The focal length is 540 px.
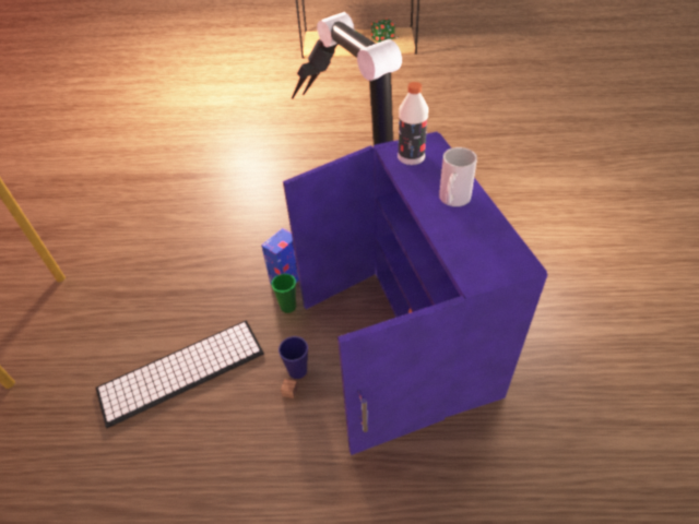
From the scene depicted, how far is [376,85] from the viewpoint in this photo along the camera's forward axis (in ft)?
4.97

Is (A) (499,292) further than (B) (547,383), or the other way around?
(B) (547,383)

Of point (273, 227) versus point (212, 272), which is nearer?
point (212, 272)

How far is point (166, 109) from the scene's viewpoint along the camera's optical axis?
7.870 feet

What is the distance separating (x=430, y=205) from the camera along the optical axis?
3.841 ft

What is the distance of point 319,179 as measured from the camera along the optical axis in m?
1.29

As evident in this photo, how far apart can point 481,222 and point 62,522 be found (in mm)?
1146

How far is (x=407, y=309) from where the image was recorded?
1.56 m

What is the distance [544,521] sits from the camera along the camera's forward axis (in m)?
1.17

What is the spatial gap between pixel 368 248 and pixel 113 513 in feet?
3.03

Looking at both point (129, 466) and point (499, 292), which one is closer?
point (499, 292)

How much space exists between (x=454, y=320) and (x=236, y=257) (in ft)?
3.08

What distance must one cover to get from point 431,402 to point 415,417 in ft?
0.20

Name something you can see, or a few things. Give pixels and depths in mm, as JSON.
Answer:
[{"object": "box", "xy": [280, 255], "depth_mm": 1531}, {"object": "keyboard", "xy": [177, 373], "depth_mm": 1442}, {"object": "bottle", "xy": [413, 126], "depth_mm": 1196}, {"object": "cup", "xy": [287, 296], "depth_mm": 1520}]

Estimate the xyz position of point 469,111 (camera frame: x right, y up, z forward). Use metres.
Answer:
(0.510, 0.641, 2.284)

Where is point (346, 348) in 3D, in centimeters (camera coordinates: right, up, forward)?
(-0.5, -15.5, 95.7)

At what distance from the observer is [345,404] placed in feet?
3.63

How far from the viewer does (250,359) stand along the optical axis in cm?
147.4
